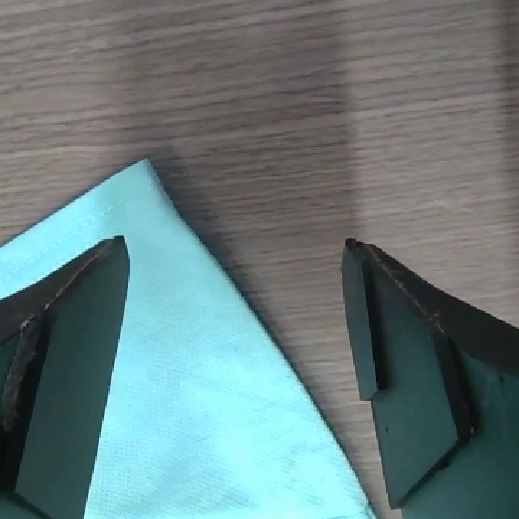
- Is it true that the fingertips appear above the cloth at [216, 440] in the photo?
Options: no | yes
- yes
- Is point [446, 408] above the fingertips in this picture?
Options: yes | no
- no
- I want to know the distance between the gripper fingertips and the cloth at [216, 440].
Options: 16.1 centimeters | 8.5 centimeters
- 8.5 centimeters
